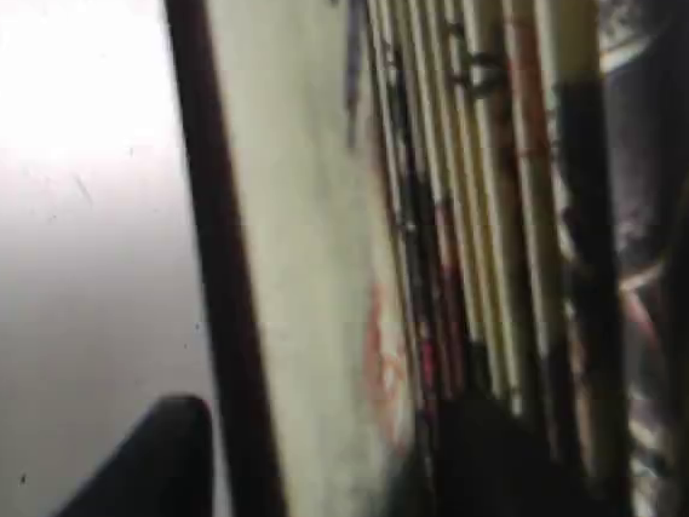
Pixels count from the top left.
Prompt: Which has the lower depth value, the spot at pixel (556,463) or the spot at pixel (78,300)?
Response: the spot at pixel (556,463)

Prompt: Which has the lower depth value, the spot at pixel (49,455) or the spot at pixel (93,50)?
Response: the spot at pixel (49,455)

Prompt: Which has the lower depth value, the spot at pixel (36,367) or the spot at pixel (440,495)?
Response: the spot at pixel (440,495)

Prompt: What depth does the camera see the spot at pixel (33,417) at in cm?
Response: about 24.5 cm

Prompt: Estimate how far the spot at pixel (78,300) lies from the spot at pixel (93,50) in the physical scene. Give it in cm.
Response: about 7.8 cm

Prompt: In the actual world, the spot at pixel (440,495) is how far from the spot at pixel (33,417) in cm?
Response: about 15.3 cm

